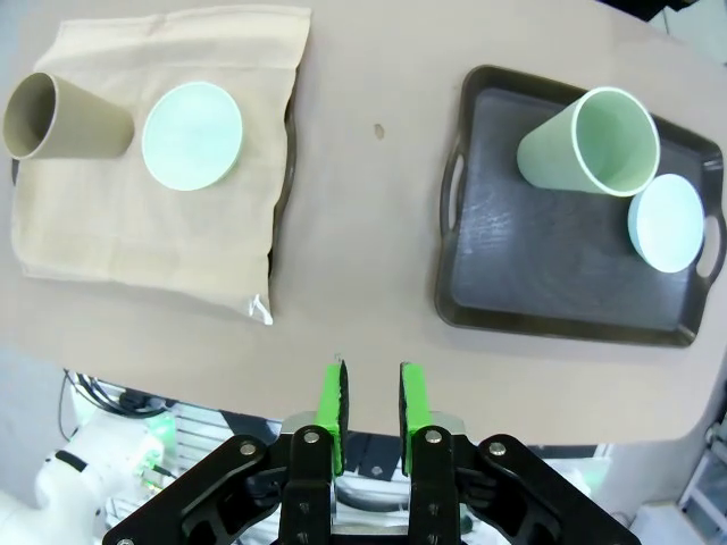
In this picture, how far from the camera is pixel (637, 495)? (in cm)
155.1
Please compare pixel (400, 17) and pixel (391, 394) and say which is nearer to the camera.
pixel (400, 17)
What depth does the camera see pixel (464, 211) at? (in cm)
43.8
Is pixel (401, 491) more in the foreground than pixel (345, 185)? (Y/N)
N.
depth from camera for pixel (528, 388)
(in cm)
48.2
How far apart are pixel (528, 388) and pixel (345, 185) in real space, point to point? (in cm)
33.2
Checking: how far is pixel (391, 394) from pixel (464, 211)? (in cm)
23.0
